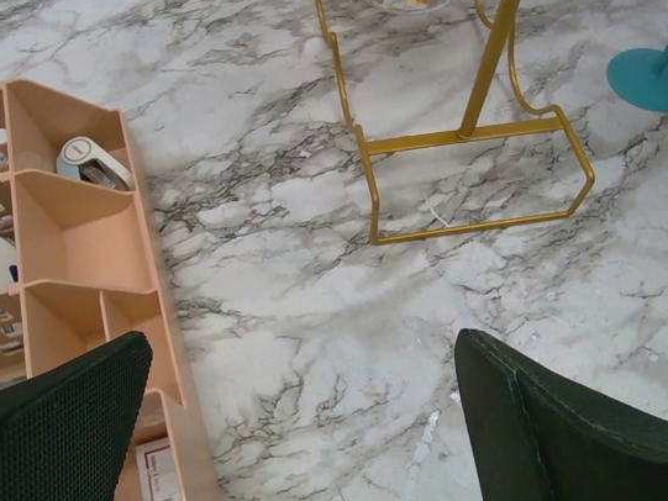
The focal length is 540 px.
[request] Estimate depth: the spot at pixel [182, 94]. Answer in a sentence.
[reply] The depth at the spot at pixel [182, 94] is 47.3 cm.
[request] Which has the larger distance to the camera, the spot at pixel [368, 339] or the spot at pixel [624, 32]? Answer in a sentence.
[reply] Seen from the camera, of the spot at pixel [368, 339] and the spot at pixel [624, 32] the further one is the spot at pixel [624, 32].
[request] Can you estimate how far the spot at pixel [19, 141] is from the spot at pixel [577, 256]? Answer in a sentence.
[reply] The real-world distance between the spot at pixel [577, 256] and the spot at pixel [19, 141] is approximately 39.0 cm.
[request] How much distance separates the camera from the spot at pixel [19, 141]? Answer in a sentence.
[reply] Judging by eye, the spot at pixel [19, 141] is 34.7 cm from the camera.
[request] Compute the depth of the spot at pixel [577, 256] in camera coordinates. Answer in a sentence.
[reply] Looking through the camera, the spot at pixel [577, 256] is about 38.6 cm away.
[request] Say the depth of the spot at pixel [205, 339]. Answer in a sentence.
[reply] From the lens, the spot at pixel [205, 339] is about 35.9 cm away.
